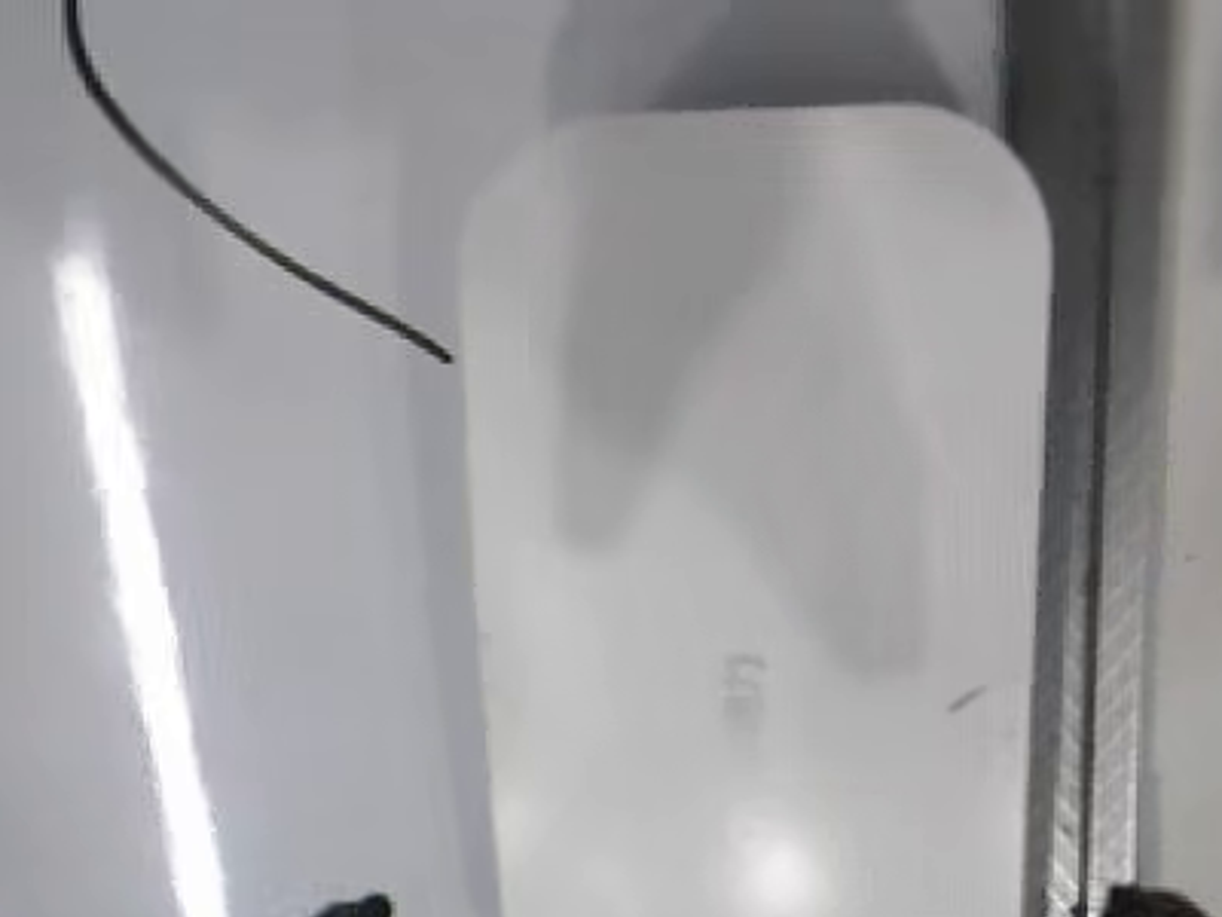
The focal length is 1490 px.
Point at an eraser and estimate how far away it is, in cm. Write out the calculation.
Position in the image: (750, 640)
Edge pixels: (484, 660), (1031, 660)
Span in the image = 1031 - 484 = 547 px
Actual span ~ 6.3 cm
Distance from the camera = focal length * actual span / span in the image = 1490 * 6.3 / 547 = 17.2 cm
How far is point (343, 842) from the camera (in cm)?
22.7
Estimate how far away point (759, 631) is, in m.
0.168
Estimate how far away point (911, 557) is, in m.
0.163
